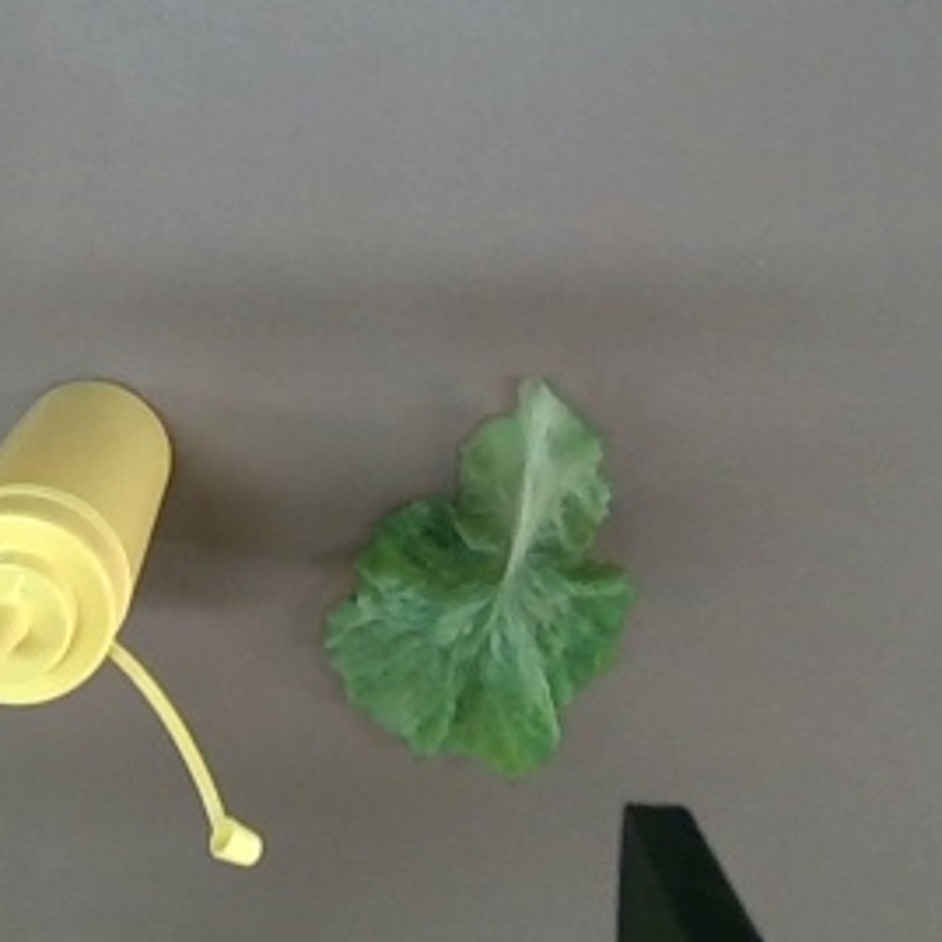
| estimated width of the lettuce | 11.1 centimeters. |
| the bottle camera distance | 39.1 centimeters. |
| distance from the bottle seen at (22, 583) to the lettuce seen at (481, 618) | 23.1 centimeters. |
